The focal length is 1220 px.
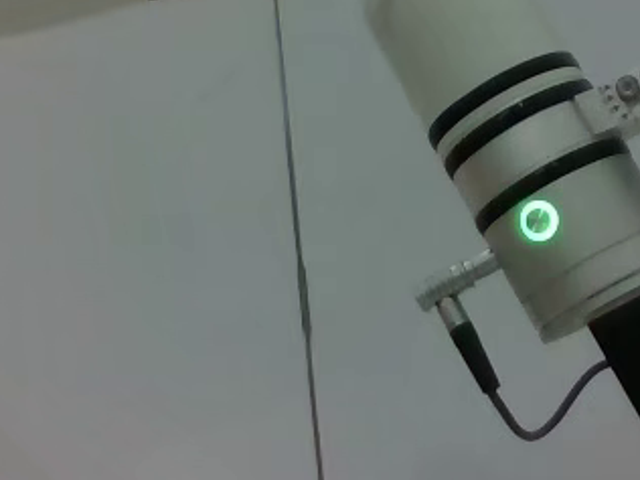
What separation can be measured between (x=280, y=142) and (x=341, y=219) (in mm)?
66

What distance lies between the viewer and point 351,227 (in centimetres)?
82.3

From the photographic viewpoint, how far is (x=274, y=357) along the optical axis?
824mm

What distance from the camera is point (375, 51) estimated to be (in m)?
0.812

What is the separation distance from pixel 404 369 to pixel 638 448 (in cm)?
18.1

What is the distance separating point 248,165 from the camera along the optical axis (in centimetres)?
80.9

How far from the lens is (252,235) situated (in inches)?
32.06

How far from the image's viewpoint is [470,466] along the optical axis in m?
0.851

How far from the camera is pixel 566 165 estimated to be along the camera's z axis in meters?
0.419

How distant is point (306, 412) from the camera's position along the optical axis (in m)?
0.831

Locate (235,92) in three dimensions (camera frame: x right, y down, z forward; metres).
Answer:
(-0.055, -0.097, 0.803)

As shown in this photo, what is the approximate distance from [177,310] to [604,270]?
44.5 centimetres

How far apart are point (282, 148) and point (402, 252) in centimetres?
10.8

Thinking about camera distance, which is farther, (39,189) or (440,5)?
(39,189)

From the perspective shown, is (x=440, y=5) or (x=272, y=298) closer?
(x=440, y=5)

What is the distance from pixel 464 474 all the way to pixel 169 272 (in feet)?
0.814

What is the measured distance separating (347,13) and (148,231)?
0.195 meters

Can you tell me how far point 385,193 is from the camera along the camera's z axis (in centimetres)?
82.4

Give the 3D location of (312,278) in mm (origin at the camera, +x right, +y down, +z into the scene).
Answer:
(-5, 26, 822)

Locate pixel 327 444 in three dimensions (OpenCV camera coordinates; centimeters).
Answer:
(0.5, 13.9, 83.5)
